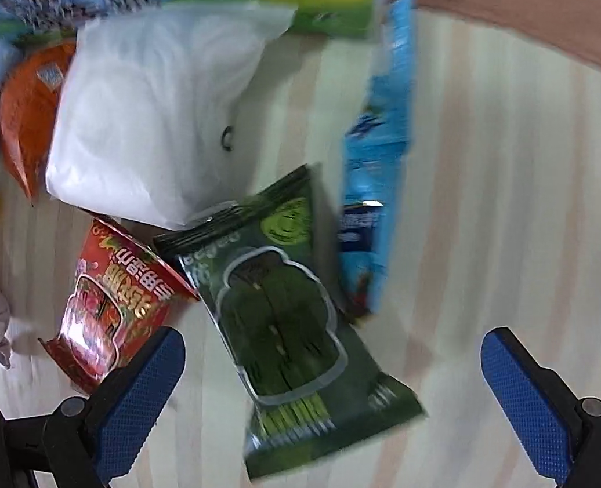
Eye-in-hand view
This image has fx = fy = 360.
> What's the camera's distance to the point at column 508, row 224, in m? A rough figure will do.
0.17 metres
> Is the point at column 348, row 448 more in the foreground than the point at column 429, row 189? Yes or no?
Yes
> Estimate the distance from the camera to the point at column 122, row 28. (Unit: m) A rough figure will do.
0.13 metres
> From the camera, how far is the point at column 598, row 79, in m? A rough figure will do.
0.15 metres
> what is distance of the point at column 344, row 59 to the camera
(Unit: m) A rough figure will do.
0.17 metres
